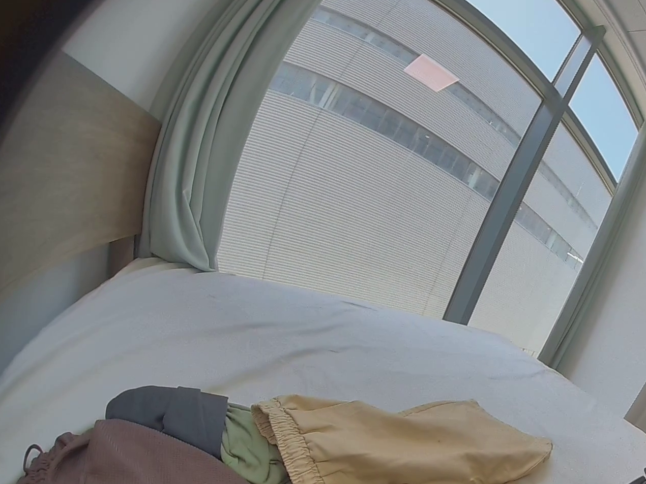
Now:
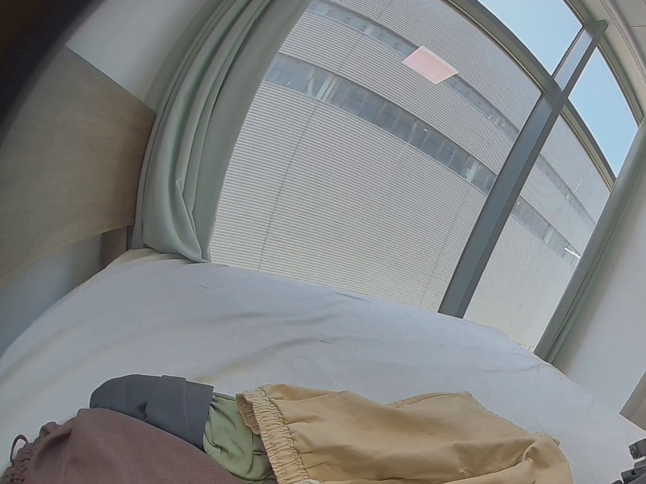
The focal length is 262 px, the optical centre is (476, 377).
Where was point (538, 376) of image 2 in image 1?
[542, 382]
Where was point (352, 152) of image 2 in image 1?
[356, 161]
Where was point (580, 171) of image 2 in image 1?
[582, 176]
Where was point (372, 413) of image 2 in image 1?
[383, 422]
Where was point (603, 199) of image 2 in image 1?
[605, 204]
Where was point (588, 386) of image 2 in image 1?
[593, 391]
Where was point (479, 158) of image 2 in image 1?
[481, 164]
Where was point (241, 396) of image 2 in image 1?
[257, 407]
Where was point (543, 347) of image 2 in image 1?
[547, 353]
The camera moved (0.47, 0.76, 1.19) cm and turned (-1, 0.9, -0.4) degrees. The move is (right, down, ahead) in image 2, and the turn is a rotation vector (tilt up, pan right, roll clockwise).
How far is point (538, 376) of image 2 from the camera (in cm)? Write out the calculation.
Same point in image 1: (542, 382)
Lens distortion: small
Corrected for the turn = (542, 382) rotated by (1, -0.9, 0.4) degrees = (538, 378)
Shift in y = 378 - 376 = 2 px, too small to triangulate
Depth ≈ 109.5 cm
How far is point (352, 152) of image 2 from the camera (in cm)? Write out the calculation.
Same point in image 1: (356, 161)
Lens distortion: too large to triangulate
Depth ≈ 81.2 cm
